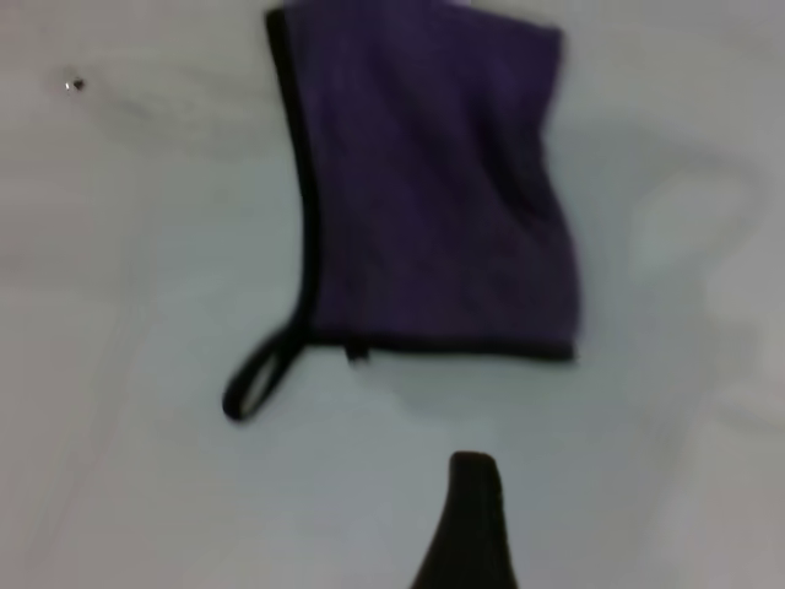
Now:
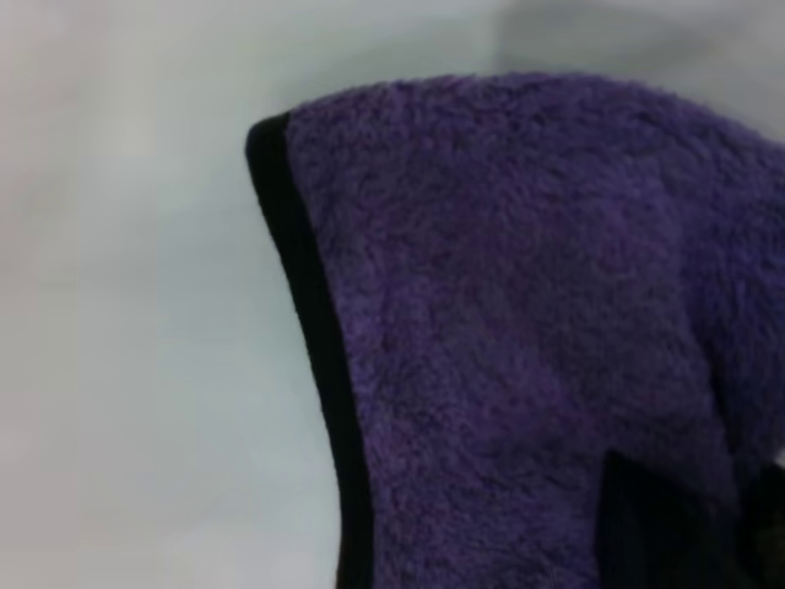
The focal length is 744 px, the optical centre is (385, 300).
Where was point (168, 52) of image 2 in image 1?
out of view
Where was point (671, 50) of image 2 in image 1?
out of view
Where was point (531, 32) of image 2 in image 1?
out of view
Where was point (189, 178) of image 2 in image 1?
out of view
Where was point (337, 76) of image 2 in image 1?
out of view
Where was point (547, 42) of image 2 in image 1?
out of view
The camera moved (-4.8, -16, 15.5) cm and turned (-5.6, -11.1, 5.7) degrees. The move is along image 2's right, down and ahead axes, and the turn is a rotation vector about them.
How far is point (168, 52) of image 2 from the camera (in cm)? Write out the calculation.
Same point in image 1: out of view, so can't triangulate
Depth ≈ 12.5 cm
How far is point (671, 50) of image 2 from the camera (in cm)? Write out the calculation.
Same point in image 1: out of view, so can't triangulate
Depth ≈ 11.1 cm
